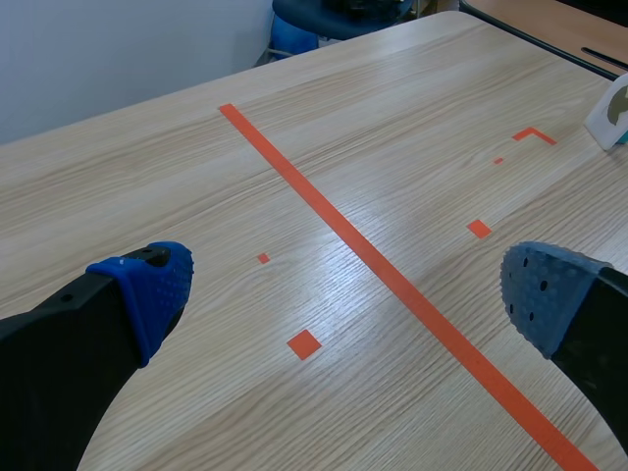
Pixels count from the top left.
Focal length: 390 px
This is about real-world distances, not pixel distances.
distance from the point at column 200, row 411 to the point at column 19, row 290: 18.9 centimetres.
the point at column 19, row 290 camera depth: 31.6 centimetres.
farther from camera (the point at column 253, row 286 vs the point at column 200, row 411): The point at column 253, row 286.
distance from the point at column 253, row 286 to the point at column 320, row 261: 6.4 centimetres.
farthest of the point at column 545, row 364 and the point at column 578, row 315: The point at column 545, row 364.
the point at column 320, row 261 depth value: 35.1 centimetres.
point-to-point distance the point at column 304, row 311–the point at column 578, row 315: 24.8 centimetres.
